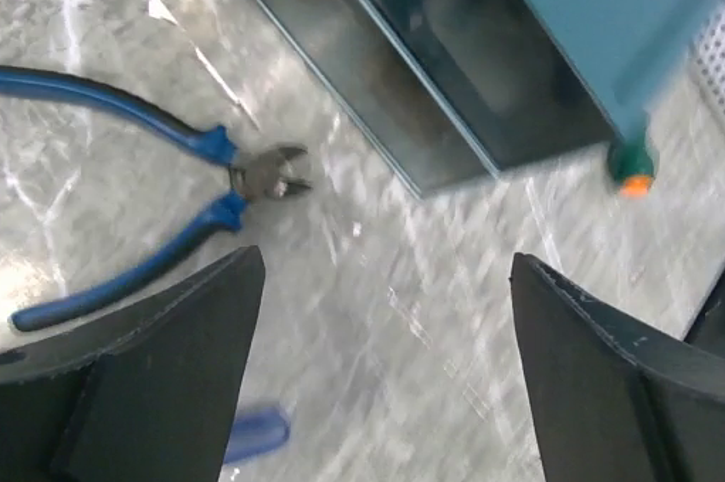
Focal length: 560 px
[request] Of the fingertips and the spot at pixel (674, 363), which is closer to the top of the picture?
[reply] The fingertips
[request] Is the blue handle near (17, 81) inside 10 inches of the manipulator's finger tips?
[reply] Yes
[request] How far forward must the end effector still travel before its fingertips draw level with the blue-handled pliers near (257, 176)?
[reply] About 4.3 inches
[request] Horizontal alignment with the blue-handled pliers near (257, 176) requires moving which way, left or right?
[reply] Left
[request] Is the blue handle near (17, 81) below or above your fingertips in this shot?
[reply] Above
